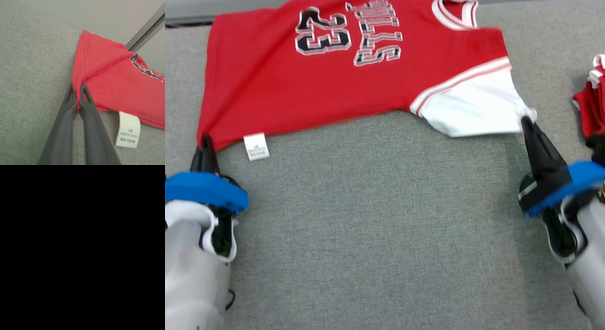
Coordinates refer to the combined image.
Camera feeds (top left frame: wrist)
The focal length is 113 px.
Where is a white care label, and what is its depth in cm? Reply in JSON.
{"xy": [128, 129], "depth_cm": 10.6}
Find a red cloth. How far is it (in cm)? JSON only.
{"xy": [129, 87], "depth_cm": 16.7}
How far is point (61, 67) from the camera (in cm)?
14.2
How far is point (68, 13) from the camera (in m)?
0.505
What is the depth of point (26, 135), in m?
0.083
